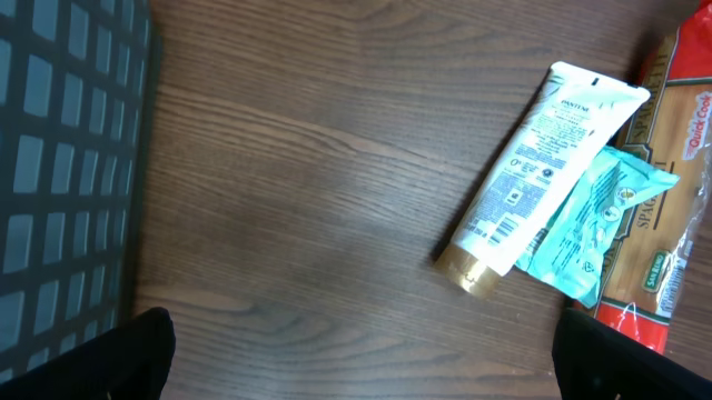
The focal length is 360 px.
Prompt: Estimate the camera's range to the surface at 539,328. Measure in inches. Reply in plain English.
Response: That's 12.5 inches.

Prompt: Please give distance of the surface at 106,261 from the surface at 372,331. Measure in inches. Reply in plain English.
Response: ~8.3 inches

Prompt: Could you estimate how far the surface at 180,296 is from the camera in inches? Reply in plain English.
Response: Approximately 12.1 inches.

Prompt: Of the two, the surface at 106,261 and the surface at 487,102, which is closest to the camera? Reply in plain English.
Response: The surface at 106,261 is closer.

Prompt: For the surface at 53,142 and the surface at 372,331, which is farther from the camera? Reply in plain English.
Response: That's the surface at 372,331.

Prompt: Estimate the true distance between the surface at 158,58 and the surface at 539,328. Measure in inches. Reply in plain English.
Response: They're about 15.8 inches apart.

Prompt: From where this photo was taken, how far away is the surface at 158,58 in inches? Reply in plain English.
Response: Depth: 11.8 inches.

